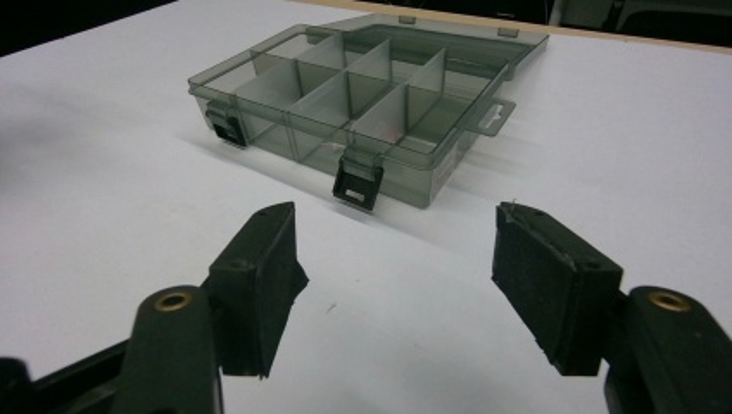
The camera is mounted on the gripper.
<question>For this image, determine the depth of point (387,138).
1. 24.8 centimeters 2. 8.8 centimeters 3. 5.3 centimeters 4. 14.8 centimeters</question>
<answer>1</answer>
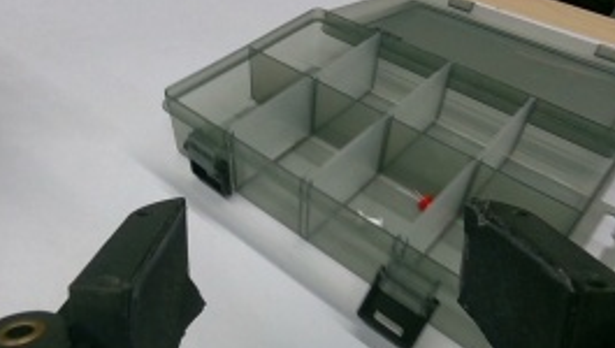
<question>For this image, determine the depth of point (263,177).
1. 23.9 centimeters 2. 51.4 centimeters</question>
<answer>1</answer>
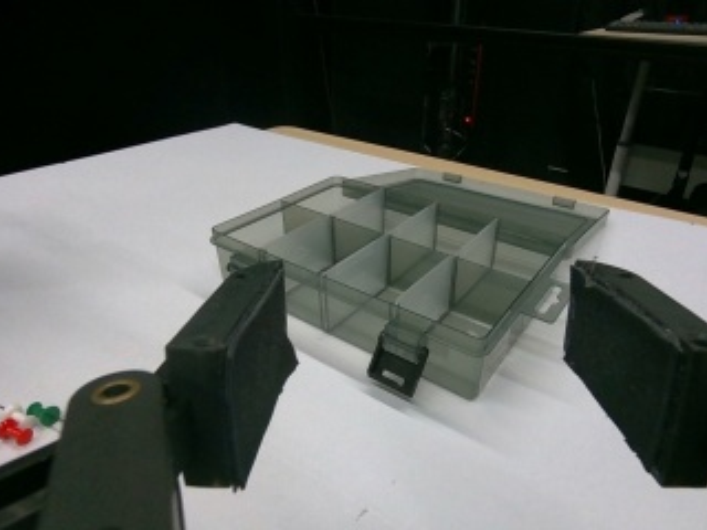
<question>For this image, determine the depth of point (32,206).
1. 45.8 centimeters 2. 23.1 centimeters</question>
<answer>1</answer>
